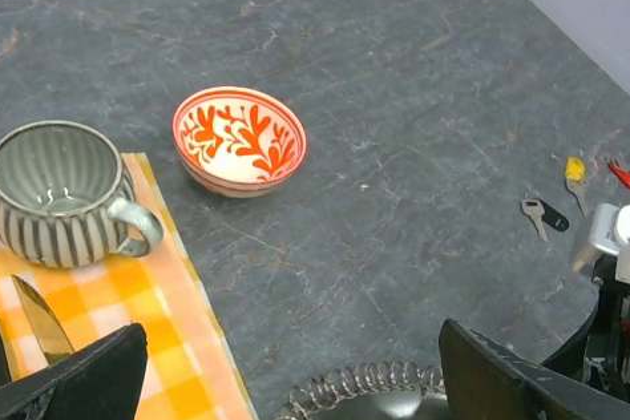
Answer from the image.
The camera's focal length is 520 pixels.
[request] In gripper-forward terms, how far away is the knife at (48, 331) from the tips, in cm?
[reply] Around 11.7cm to go.
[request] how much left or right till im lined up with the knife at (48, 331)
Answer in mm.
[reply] Just about 175mm to the left.
